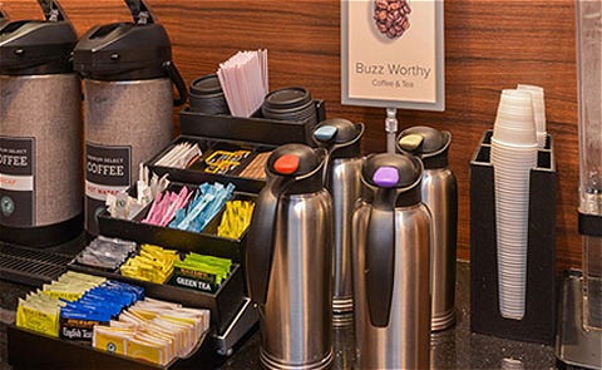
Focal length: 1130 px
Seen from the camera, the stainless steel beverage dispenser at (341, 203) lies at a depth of 64 in.
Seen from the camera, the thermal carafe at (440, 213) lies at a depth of 61 in.
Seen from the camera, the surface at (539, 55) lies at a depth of 66 in.
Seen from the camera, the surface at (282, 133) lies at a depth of 68 in.
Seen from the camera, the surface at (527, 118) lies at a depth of 59 in.
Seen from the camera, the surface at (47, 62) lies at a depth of 73 in.
